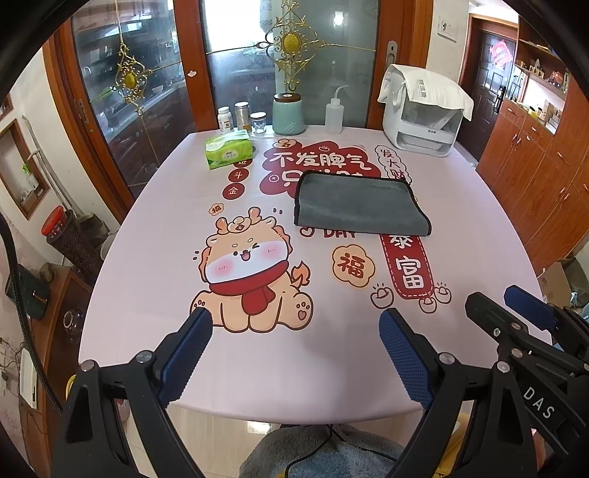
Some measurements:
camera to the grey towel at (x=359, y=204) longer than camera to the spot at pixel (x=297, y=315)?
Yes.
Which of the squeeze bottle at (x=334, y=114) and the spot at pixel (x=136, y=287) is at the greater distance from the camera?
The squeeze bottle at (x=334, y=114).
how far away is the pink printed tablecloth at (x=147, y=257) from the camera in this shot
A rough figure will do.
About 42 centimeters.
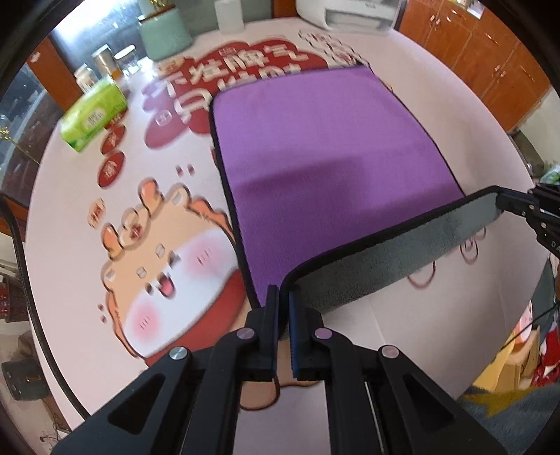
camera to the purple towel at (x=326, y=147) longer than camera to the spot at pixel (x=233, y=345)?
Yes.
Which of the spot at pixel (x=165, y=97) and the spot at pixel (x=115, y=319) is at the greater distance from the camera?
The spot at pixel (x=165, y=97).
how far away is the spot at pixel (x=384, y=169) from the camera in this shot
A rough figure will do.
About 21 centimeters.
